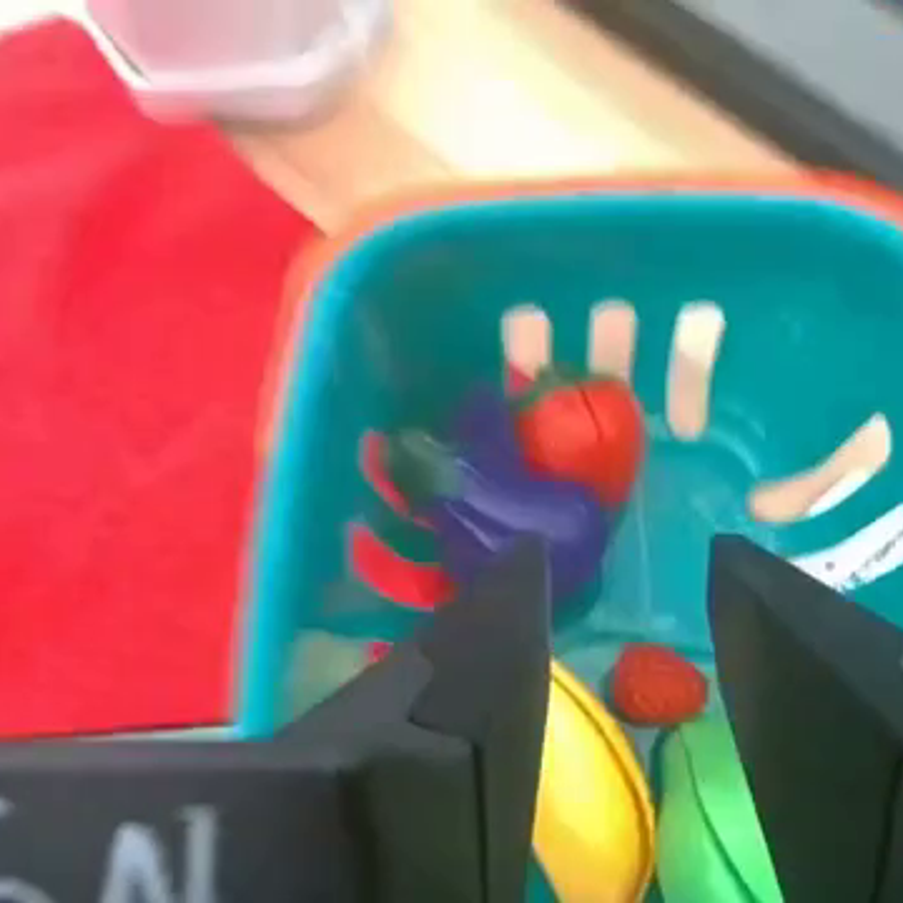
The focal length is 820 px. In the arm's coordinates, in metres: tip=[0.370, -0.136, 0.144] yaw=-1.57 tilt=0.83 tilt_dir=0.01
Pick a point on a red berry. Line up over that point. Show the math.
Red berry: at (655, 678)
Going straight down, the gripper lands at: (596, 719)
Gap right in the image ≈ 0.017 m
Gap up in the image ≈ 0.012 m
Image right, in the arm's axes = (cos(yaw), sin(yaw)) = (cos(-1.57), sin(-1.57)) = (0.001, -1.000)
Image up, in the arm's axes = (-sin(yaw), cos(yaw)) = (1.000, 0.001)
Move = gap right × image right + gap up × image up = 0.017 × (0.001, -1.000) + 0.012 × (1.000, 0.001) = (0.012, -0.017) m
Target = tip + move = (0.370, -0.136) + (0.012, -0.017) = (0.382, -0.153) m
Distance to move = √(0.012² + (-0.017)²) = 0.021 m
Lined up to begin with (within 0.02 m)? 0.021 ≥ 0.02, so no
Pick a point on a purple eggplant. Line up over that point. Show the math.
Purple eggplant: at (505, 502)
Going straight down, the gripper lands at: (596, 719)
Gap right in the image ≈ -0.025 m
Gap up in the image ≈ 0.057 m
Image right, in the arm's axes = (cos(yaw), sin(yaw)) = (cos(-1.57), sin(-1.57)) = (0.001, -1.000)
Image up, in the arm's axes = (-sin(yaw), cos(yaw)) = (1.000, 0.001)
Move = gap right × image right + gap up × image up = -0.025 × (0.001, -1.000) + 0.057 × (1.000, 0.001) = (0.057, 0.025) m
Target = tip + move = (0.370, -0.136) + (0.057, 0.025) = (0.427, -0.111) m
Distance to move = √(0.057² + 0.025²) = 0.062 m
Lined up to begin with (within 0.02 m)? 0.062 ≥ 0.02, so no
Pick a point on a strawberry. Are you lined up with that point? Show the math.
Strawberry: at (583, 432)
Going straight down, the gripper lands at: (596, 719)
Gap right in the image ≈ -0.003 m
Gap up in the image ≈ 0.077 m
Image right, in the arm's axes = (cos(yaw), sin(yaw)) = (cos(-1.57), sin(-1.57)) = (0.001, -1.000)
Image up, in the arm's axes = (-sin(yaw), cos(yaw)) = (1.000, 0.001)
Move = gap right × image right + gap up × image up = -0.003 × (0.001, -1.000) + 0.077 × (1.000, 0.001) = (0.077, 0.003) m
Target = tip + move = (0.370, -0.136) + (0.077, 0.003) = (0.447, -0.133) m
Distance to move = √(0.077² + 0.003²) = 0.077 m
Lined up (within 0.02 m)? 0.077 ≥ 0.02, so no
